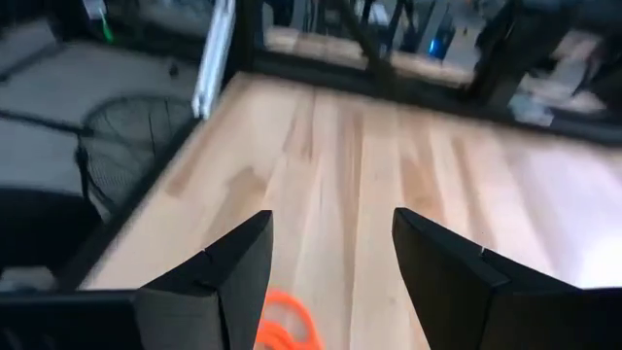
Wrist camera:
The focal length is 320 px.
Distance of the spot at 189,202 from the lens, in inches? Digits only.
11.1

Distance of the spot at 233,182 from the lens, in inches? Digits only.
12.1

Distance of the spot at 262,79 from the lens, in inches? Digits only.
18.0

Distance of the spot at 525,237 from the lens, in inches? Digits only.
12.0

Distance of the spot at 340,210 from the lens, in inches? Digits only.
11.8

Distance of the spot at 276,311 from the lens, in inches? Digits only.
8.8

